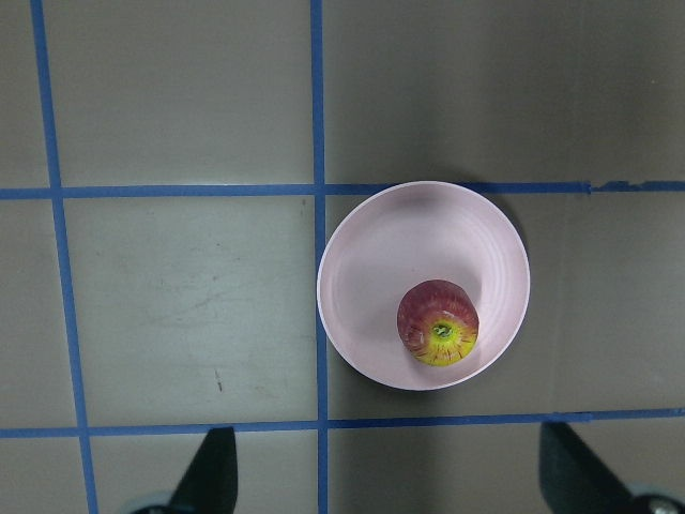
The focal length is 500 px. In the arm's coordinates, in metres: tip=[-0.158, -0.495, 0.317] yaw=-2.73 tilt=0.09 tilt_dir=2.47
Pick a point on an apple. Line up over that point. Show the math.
Apple: pixel (436, 313)
Spot straight below the gripper: (344, 258)
Error right in the picture ≈ 0.075 m
Error up in the picture ≈ -0.037 m
Picture right, in the arm's axes = (cos(yaw), sin(yaw)) = (cos(-2.73), sin(-2.73)) = (-0.916, -0.400)
Picture up, in the arm's axes = (-sin(yaw), cos(yaw)) = (0.400, -0.916)
Move = error right × picture right + error up × picture up = 0.075 × (-0.916, -0.400) + (-0.037) × (0.400, -0.916) = (-0.083, 0.004) m
Goal = tip + move = (-0.158, -0.495) + (-0.083, 0.004) = (-0.241, -0.491) m
Distance to move = √((-0.083)² + 0.004²) = 0.083 m
Lined up before moving (within 0.02 m)? 0.083 ≥ 0.02, so no
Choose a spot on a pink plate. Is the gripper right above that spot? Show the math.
Pink plate: pixel (417, 232)
Spot straight below the gripper: (344, 258)
Error right in the picture ≈ 0.071 m
Error up in the picture ≈ 0.023 m
Picture right, in the arm's axes = (cos(yaw), sin(yaw)) = (cos(-2.73), sin(-2.73)) = (-0.916, -0.400)
Picture up, in the arm's axes = (-sin(yaw), cos(yaw)) = (0.400, -0.916)
Move = error right × picture right + error up × picture up = 0.071 × (-0.916, -0.400) + 0.023 × (0.400, -0.916) = (-0.056, -0.049) m
Goal = tip + move = (-0.158, -0.495) + (-0.056, -0.049) = (-0.214, -0.544) m
Distance to move = √((-0.056)² + (-0.049)²) = 0.074 m
Lined up (within 0.02 m)? 0.074 ≥ 0.02, so no
